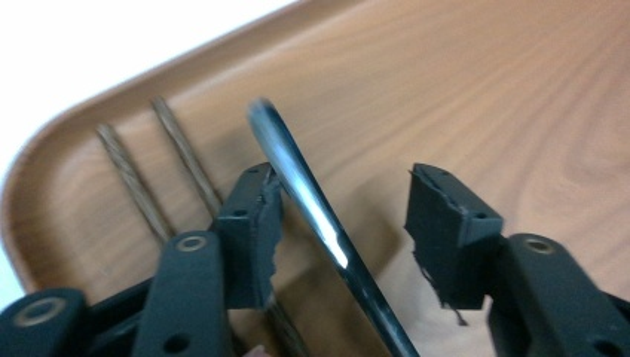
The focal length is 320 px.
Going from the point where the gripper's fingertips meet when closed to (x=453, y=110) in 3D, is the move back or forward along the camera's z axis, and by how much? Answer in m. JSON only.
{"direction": "forward", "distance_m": 0.020}

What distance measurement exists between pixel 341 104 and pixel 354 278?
2.82 inches

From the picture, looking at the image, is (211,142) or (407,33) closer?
(211,142)

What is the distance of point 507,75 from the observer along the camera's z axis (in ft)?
0.474

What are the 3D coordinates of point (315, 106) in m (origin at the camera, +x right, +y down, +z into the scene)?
(0.000, -0.028, 0.126)

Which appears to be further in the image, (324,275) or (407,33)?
(407,33)

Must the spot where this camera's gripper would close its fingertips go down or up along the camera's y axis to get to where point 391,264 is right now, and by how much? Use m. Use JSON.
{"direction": "down", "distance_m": 0.021}

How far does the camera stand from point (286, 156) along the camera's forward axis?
0.261 feet

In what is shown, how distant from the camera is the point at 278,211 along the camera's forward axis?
86 mm

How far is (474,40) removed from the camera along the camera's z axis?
14.9 cm

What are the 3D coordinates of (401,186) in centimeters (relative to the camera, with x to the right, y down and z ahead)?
(3.2, 0.3, 11.9)

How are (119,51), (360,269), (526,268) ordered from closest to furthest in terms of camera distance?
(526,268) → (360,269) → (119,51)

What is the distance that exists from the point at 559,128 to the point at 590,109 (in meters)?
0.022

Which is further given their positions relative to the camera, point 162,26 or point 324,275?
point 162,26

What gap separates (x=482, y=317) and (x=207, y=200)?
99mm

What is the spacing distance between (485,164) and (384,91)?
4.9 centimetres

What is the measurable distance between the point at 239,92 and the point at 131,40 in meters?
0.052

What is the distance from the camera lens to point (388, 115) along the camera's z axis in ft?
0.423

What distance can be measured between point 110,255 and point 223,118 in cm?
5.8

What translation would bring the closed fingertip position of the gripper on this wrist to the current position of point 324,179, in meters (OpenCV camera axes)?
(-0.006, -0.007, 0.003)

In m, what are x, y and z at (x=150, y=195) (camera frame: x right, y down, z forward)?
(-0.055, 0.005, 0.107)

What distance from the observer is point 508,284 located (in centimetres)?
6.5

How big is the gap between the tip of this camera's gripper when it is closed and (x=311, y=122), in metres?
0.032

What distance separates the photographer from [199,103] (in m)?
0.120

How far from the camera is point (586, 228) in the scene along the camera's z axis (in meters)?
0.123

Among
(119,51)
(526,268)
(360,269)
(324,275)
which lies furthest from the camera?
(119,51)

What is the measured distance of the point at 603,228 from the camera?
0.124 m
